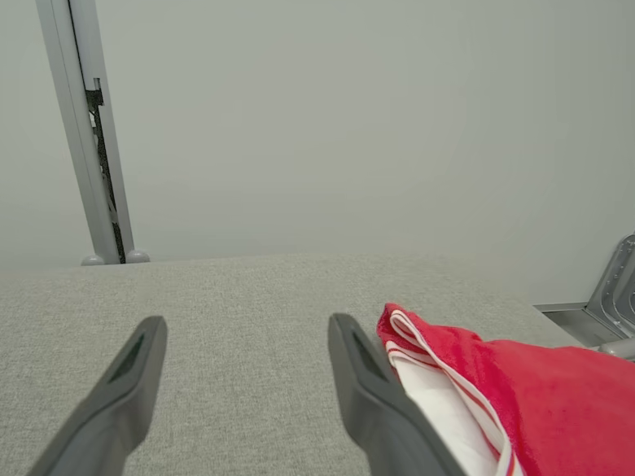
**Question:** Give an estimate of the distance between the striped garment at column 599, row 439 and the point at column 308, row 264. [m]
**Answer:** About 0.251 m.

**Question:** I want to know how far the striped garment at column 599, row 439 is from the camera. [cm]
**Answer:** Maybe 20.5 cm.

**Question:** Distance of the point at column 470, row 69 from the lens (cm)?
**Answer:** Somewhere near 65.3 cm.

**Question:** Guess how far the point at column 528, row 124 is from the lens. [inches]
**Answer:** Roughly 28.2 in from the viewpoint.

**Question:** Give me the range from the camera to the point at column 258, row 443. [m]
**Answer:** 0.192 m, roughly.

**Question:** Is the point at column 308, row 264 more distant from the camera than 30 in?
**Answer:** No

